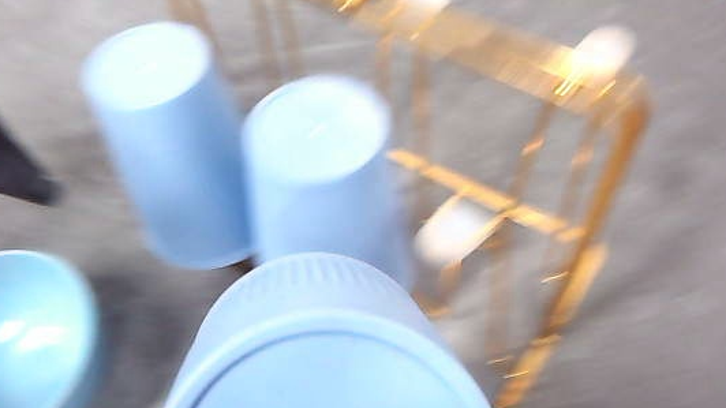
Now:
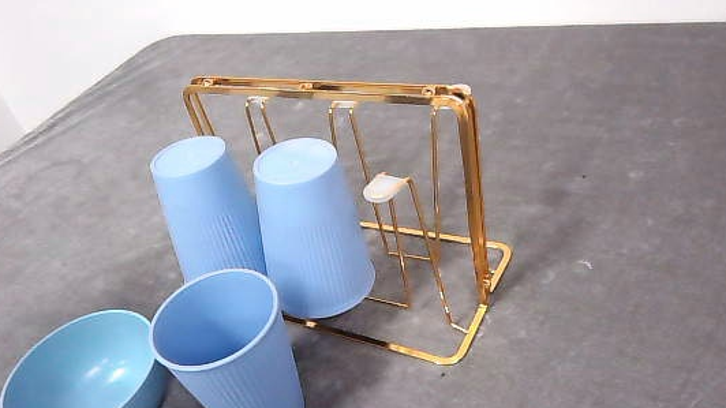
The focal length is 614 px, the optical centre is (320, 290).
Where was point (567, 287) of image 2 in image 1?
[666, 336]
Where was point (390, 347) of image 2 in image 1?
hidden
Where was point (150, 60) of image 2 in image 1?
out of view
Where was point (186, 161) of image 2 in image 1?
[145, 77]
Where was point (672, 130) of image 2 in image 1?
out of view
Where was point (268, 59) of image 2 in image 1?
out of view
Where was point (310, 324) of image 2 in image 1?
hidden
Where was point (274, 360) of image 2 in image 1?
out of view
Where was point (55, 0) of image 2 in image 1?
out of view
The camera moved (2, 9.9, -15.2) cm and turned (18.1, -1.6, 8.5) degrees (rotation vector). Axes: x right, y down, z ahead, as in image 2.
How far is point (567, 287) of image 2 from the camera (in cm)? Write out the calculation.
Match in image 1: (666, 336)
Lens distortion: small
Without the rotation = (666, 336) rotated by (-18.1, 1.6, -8.5) degrees = (731, 485)
Disparity in y = 485 - 287 = 198 px
Pixels from centre = 485 - 290 = 195 px
Depth = (focal length * move down - pixels from centre * move ahead) / disparity = (614 * 9.9 - 195 * (-15.2)) / 198 = (6078.6 - (-2964)) / 198 = 9042.6 / 198 = 45.7 cm
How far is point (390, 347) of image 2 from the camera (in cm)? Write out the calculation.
Match in image 1: hidden, so can't triangulate
Depth ~ 46.0 cm
